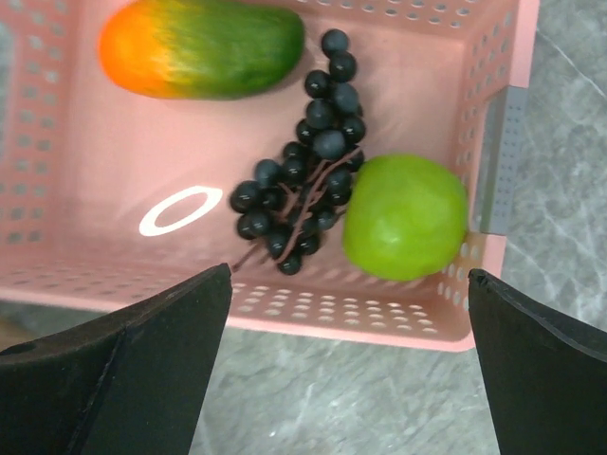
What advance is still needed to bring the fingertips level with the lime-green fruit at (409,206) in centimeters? Approximately 7.3 cm.
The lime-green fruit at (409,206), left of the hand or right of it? Right.
